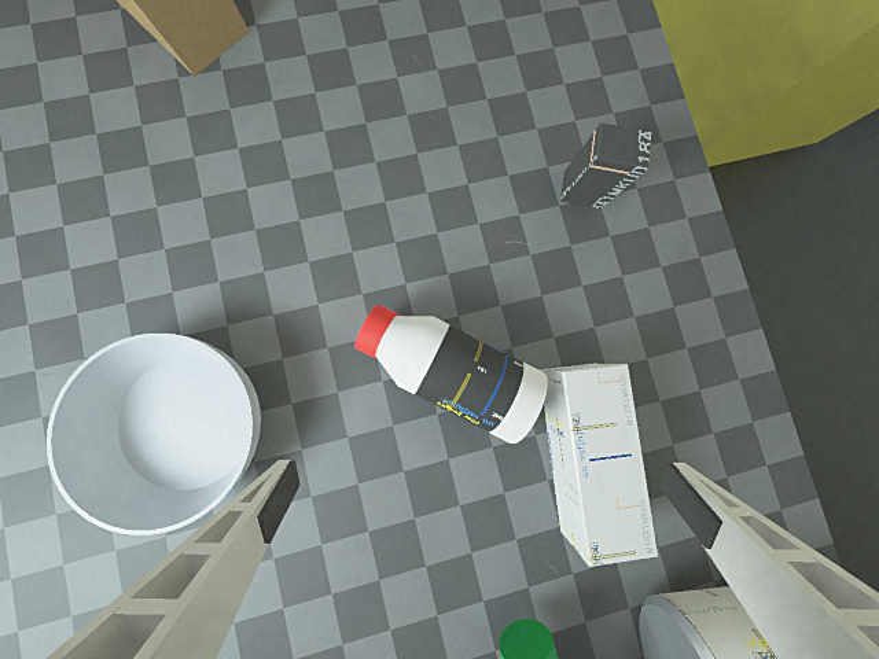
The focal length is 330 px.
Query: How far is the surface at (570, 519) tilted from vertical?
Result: 0°
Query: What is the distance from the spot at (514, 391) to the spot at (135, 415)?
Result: 23.5 cm
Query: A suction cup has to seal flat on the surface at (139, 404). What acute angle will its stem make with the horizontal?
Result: 90°
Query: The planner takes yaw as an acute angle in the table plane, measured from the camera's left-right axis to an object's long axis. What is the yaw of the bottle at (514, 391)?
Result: 27°
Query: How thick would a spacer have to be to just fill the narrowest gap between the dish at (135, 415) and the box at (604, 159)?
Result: 23.6 cm
